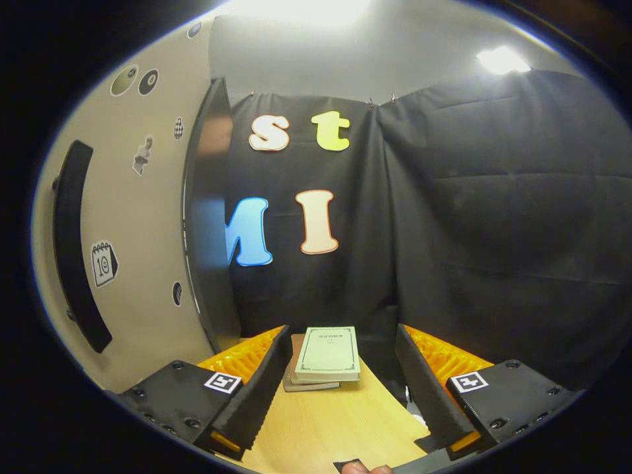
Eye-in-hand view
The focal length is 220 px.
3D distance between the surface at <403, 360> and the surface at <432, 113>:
103.0 centimetres
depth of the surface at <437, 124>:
66.8 centimetres
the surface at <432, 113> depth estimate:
68.3 centimetres
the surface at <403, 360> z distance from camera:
10.9 centimetres
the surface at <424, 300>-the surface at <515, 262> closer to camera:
the surface at <515, 262>
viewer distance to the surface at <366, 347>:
87.5 centimetres
